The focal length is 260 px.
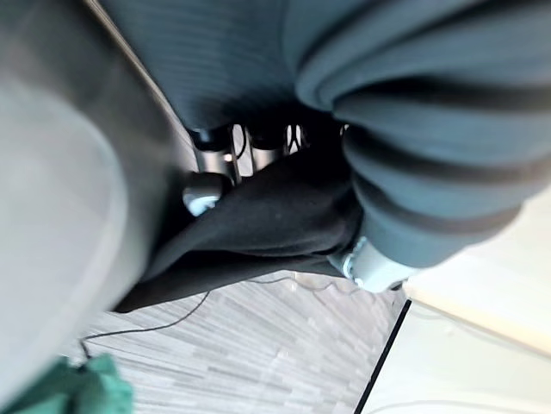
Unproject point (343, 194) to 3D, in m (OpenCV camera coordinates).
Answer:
(0.023, -0.008, 0.100)

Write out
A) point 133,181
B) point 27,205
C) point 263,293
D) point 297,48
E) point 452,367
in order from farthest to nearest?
point 452,367
point 263,293
point 133,181
point 27,205
point 297,48

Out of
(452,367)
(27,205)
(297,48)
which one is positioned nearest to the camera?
(297,48)

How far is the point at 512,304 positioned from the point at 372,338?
0.993 metres

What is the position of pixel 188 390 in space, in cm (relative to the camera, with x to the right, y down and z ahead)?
(-31.6, 58.6, 87.7)

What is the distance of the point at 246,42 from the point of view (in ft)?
0.220

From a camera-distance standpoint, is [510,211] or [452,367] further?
[452,367]

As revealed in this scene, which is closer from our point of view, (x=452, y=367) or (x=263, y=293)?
(x=263, y=293)

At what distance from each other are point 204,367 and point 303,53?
3.438 feet

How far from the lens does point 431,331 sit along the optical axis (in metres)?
2.142

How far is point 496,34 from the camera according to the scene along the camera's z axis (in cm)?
4.1

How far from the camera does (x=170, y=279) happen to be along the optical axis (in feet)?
0.520

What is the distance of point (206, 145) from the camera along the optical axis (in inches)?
4.60

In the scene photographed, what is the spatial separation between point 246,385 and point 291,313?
0.335 meters

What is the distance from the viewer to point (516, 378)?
180.2cm

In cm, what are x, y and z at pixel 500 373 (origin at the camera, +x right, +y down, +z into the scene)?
(154.4, 112.1, 184.8)

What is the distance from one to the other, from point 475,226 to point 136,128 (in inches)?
5.81

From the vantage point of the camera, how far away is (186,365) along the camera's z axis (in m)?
0.847

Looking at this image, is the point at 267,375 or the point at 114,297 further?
the point at 267,375

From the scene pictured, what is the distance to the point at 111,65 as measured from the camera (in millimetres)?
118

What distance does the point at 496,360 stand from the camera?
6.209ft

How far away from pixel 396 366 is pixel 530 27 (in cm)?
259.7
